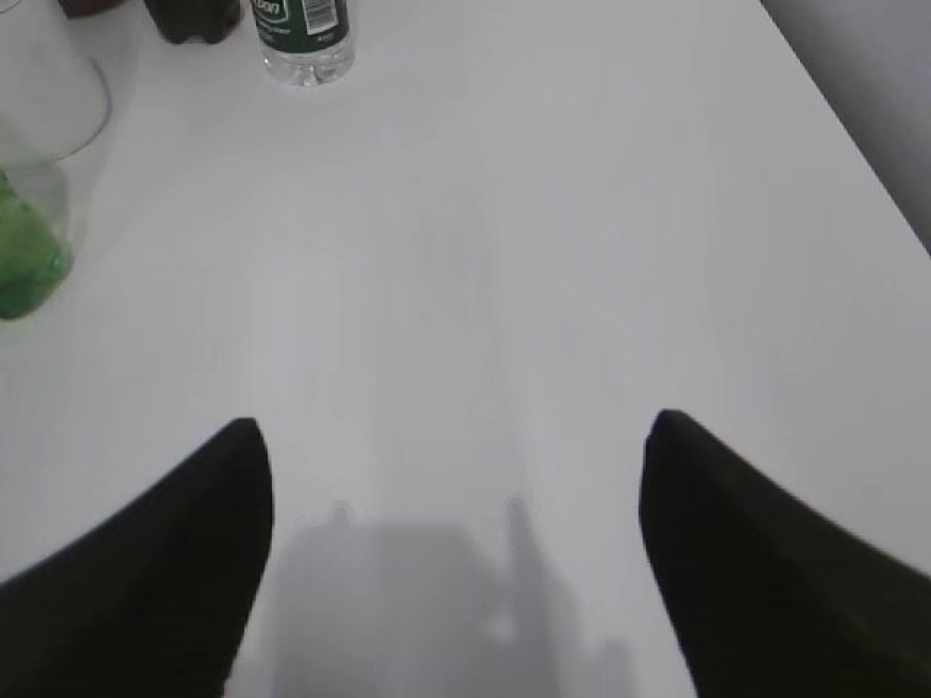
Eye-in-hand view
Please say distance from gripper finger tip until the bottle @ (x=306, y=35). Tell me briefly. Straight-line range from the fingertips to the bottle @ (x=306, y=35): 342mm.
